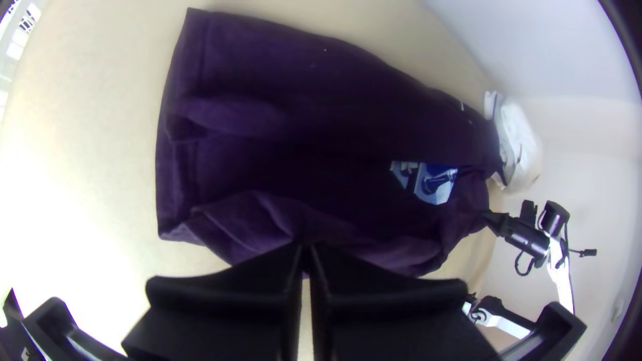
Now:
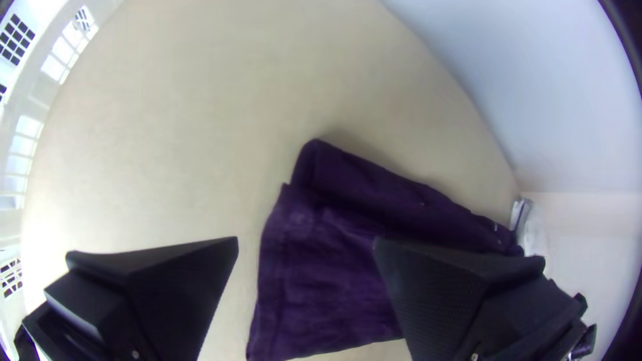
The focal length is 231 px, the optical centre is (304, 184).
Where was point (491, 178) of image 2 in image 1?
[442, 55]
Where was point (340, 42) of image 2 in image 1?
out of view
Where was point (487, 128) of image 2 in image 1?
[426, 10]
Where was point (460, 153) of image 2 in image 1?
[385, 21]
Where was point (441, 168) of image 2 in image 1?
[358, 29]
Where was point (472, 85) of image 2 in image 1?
out of view
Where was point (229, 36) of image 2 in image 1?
out of view
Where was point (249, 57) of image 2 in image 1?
out of view
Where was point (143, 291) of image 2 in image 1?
on the gripper
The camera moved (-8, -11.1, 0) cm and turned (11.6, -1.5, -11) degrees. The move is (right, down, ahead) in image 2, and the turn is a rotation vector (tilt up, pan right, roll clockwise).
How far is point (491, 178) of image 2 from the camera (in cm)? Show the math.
Same point in image 1: (442, 55)
Lens distortion: too large to triangulate
Depth by eye ≈ 37.7 cm
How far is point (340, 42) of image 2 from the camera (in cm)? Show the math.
Same point in image 1: out of view, so can't triangulate
Depth by eye ≈ 21.4 cm
